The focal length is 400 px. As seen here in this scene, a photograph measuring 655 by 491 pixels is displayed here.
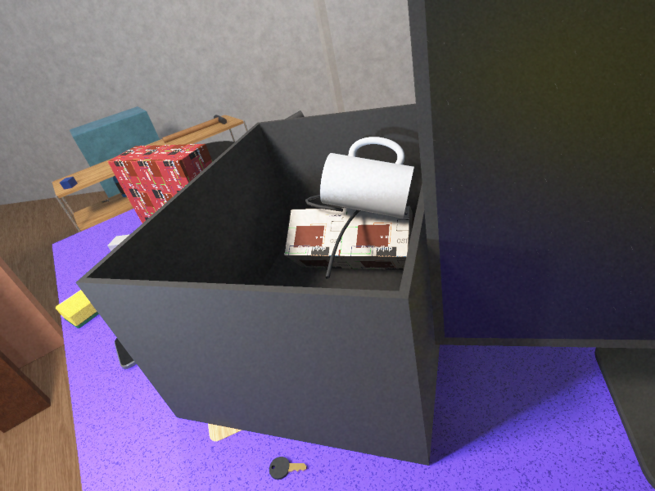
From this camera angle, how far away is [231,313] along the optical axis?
1.051ft

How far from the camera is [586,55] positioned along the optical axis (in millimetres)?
215

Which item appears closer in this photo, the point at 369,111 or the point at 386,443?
the point at 386,443

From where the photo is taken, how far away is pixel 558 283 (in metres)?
0.307

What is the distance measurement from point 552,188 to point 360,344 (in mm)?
171

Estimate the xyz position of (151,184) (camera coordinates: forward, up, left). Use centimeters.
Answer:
(64.5, 9.9, 28.7)

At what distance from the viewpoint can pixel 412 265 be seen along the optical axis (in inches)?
11.09

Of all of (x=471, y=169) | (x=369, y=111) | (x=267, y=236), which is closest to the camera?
(x=471, y=169)

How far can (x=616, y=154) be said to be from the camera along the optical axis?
0.794 feet

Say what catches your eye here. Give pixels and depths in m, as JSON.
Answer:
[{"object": "box", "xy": [357, 243], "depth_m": 0.577}, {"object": "mug", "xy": [367, 181], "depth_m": 0.514}, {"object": "key", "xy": [284, 467], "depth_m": 0.404}]

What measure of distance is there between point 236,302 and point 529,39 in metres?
0.257

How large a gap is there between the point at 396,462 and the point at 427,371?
4.06 inches

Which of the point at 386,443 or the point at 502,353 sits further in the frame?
the point at 502,353

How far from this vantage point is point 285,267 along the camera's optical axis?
0.685 meters

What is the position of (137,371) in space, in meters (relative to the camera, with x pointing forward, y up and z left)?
(0.561, -0.179, 0.268)

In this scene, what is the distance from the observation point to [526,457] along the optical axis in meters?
0.369

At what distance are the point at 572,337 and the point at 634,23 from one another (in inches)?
9.42

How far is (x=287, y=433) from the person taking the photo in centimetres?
42.3
